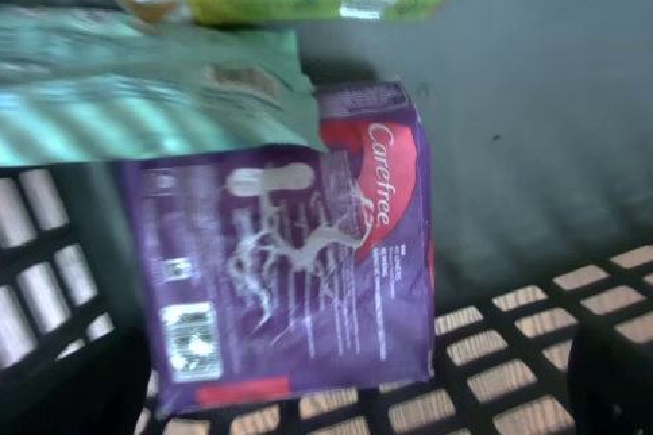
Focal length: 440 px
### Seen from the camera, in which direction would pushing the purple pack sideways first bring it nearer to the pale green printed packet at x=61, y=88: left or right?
Left.

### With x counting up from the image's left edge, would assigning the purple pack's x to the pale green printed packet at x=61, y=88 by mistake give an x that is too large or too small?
Too large.

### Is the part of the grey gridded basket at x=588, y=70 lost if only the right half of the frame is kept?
No.

